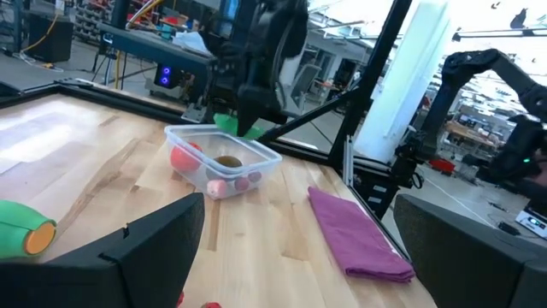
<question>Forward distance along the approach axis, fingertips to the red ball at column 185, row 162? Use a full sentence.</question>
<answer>Along the tool axis, the red ball at column 185, row 162 sits beyond the tool tip by 36 cm.</answer>
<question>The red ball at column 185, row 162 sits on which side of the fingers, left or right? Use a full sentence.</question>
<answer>Compared with the jaws, the red ball at column 185, row 162 is off to the left.</answer>
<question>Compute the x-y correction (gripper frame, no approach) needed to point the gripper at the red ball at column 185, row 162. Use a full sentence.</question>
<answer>The sideways and vertical offset from the gripper's axis to the red ball at column 185, row 162 is 17 cm to the left and 12 cm down.</answer>
